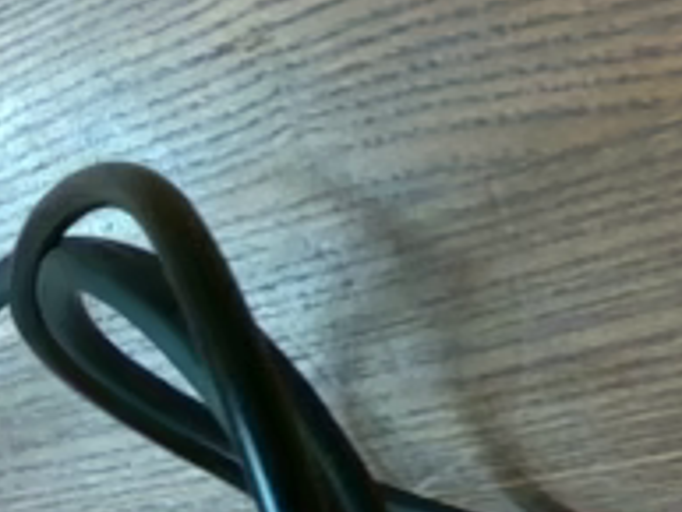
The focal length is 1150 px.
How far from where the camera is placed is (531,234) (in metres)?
0.16

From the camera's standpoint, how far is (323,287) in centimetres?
17.4

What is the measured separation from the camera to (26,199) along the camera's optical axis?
19.9 cm

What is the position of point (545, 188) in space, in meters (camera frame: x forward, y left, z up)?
(0.156, -0.028, 0.009)

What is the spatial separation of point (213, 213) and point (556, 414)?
0.06m

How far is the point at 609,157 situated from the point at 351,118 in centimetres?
3.9

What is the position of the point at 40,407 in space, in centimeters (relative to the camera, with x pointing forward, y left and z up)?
(20.3, 5.2, -2.6)

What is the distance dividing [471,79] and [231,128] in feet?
0.13

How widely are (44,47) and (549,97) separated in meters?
0.09

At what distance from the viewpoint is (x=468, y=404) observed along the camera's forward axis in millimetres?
165

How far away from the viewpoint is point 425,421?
168mm

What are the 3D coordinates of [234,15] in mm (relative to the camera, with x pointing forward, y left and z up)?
(176, 16, 37)

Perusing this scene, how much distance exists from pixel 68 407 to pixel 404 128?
0.08 metres

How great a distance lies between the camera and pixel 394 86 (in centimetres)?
16.5

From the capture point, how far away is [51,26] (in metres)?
0.19

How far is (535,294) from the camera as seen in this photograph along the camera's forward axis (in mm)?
158

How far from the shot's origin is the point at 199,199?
182 mm
